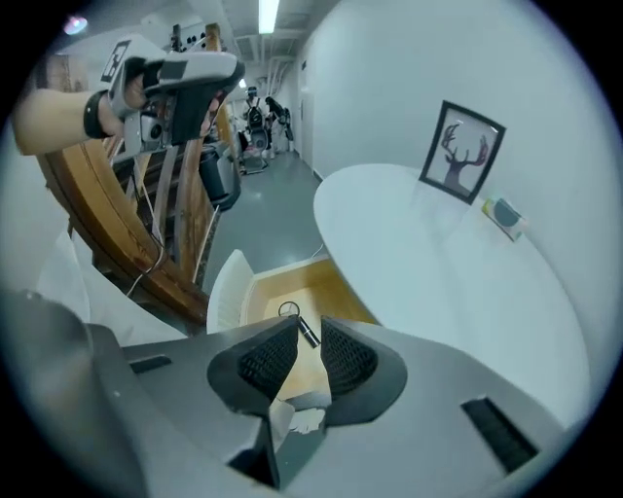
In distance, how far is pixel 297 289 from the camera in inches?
14.58

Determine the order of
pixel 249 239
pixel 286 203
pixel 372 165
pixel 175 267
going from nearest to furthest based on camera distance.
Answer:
pixel 372 165 → pixel 175 267 → pixel 249 239 → pixel 286 203

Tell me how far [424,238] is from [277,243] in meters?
1.151

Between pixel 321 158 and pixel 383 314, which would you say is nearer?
pixel 383 314

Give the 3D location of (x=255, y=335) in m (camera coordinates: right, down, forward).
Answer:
(-0.031, 0.050, 0.073)

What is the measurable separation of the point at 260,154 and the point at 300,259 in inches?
84.04

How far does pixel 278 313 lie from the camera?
0.319 metres

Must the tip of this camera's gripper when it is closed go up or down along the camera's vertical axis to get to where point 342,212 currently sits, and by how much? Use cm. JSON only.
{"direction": "up", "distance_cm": 10.2}

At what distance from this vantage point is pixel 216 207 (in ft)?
4.606

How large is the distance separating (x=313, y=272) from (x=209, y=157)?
159.3 cm

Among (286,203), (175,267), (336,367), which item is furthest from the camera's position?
(286,203)

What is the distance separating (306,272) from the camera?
32.8 cm

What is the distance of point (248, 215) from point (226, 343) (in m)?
1.598

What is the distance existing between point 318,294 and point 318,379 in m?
0.197

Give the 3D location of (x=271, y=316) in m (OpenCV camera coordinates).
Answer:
(-0.094, 0.169, 0.327)

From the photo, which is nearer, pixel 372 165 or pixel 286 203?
pixel 372 165

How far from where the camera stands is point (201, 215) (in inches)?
42.87

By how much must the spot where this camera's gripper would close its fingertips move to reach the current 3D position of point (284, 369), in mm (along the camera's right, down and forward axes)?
(-12, 39, -16)

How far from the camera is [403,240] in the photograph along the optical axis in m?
0.167

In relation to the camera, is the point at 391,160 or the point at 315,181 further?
the point at 315,181

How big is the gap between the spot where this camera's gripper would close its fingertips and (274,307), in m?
0.270

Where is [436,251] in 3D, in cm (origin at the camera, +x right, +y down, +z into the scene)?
(16.1, 0.6, 15.4)

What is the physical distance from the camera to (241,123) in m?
2.262

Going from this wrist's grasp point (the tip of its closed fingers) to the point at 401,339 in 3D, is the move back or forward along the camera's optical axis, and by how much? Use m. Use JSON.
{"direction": "back", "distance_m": 0.043}

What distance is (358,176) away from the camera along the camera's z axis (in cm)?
30.2

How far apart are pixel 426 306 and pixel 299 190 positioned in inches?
77.23

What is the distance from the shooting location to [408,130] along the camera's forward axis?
553 mm
